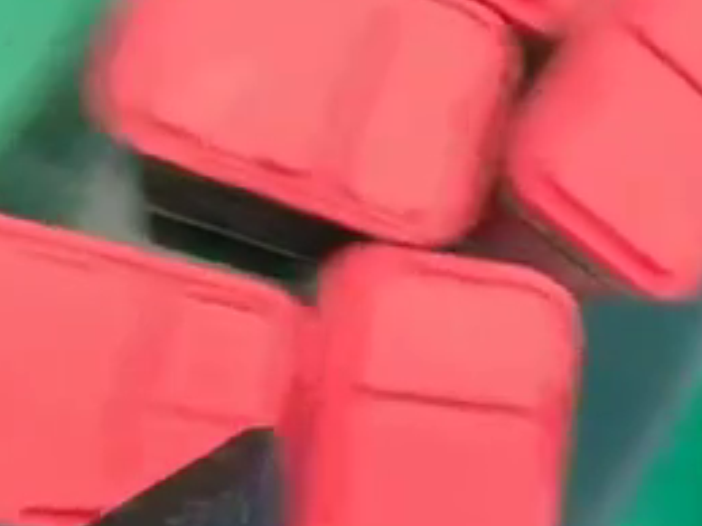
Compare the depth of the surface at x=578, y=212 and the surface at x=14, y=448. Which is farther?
I'd go with the surface at x=578, y=212.
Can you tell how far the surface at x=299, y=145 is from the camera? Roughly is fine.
Roughly 6 inches.
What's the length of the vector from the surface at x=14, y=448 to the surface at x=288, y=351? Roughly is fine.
Around 2 inches, point to point.
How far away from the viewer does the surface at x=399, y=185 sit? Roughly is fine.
Its depth is about 6 inches.
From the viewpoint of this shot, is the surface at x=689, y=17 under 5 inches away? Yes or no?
no
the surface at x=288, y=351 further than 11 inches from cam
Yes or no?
no
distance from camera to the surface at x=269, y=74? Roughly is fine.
The surface at x=269, y=74 sits about 6 inches away.
